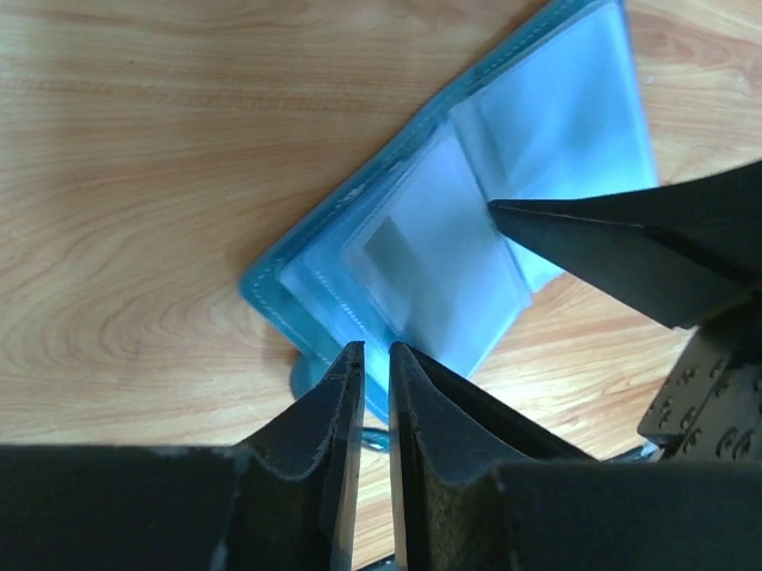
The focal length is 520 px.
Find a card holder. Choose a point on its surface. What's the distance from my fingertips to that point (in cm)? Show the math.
Where the fingertips would meet: at (375, 352), depth ≈ 14.9 cm
Card holder: at (397, 268), depth ≈ 16.4 cm
Forward = object depth - fingertip depth = 16.4 - 14.9 = 1.5 cm
Right of the fingertips ≈ 0.7 cm
Down from the fingertips ≈ -2.5 cm
Total distance = sqrt(forward^2 + right^2 + down^2) = sqrt(1.5^2 + 0.7^2 + (-2.5)^2) = 3.0 cm
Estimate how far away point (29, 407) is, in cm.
14.1
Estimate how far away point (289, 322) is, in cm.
16.8
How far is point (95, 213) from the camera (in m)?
0.128
